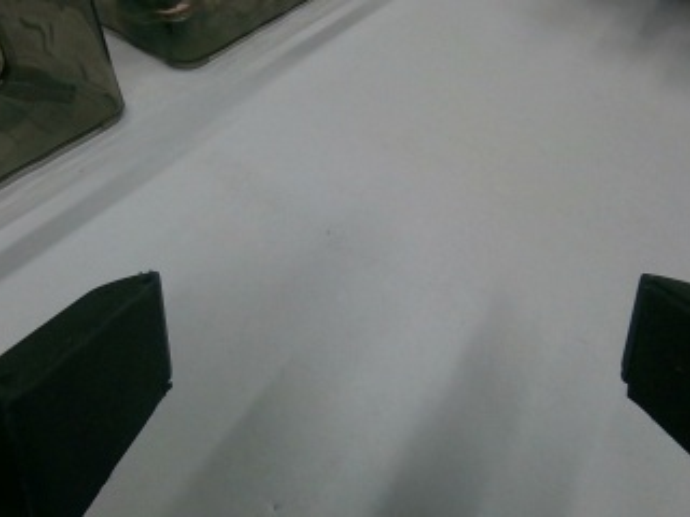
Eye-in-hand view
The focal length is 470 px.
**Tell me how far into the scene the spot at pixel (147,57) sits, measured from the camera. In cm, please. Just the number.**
20.8

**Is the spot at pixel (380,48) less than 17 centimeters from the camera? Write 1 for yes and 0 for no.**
0

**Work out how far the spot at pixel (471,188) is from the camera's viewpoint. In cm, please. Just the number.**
18.4

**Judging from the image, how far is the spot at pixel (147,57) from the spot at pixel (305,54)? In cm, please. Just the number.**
7.1

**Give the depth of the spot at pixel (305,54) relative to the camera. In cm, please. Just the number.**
22.3

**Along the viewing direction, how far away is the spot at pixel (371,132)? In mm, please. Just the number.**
196

